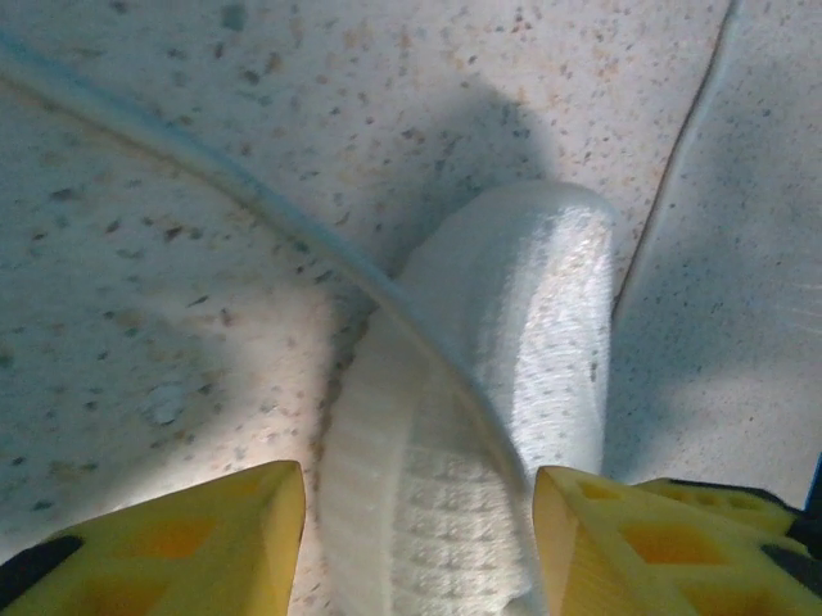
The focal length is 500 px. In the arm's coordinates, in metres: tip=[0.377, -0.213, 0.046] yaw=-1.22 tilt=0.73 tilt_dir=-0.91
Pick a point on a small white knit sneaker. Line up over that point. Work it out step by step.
Small white knit sneaker: pixel (514, 334)
Going straight down, the gripper lands at: (369, 455)
Gap right in the picture ≈ 0.025 m
Gap up in the picture ≈ 0.025 m
Picture right, in the arm's axes = (cos(yaw), sin(yaw)) = (cos(-1.22), sin(-1.22)) = (0.344, -0.939)
Picture up, in the arm's axes = (-sin(yaw), cos(yaw)) = (0.939, 0.344)
Move = gap right × picture right + gap up × picture up = 0.025 × (0.344, -0.939) + 0.025 × (0.939, 0.344) = (0.032, -0.015) m
New position = tip + move = (0.377, -0.213) + (0.032, -0.015) = (0.409, -0.228) m
Distance to move = √(0.032² + (-0.015)²) = 0.035 m
Lined up to begin with (within 0.02 m)? 0.035 ≥ 0.02, so no
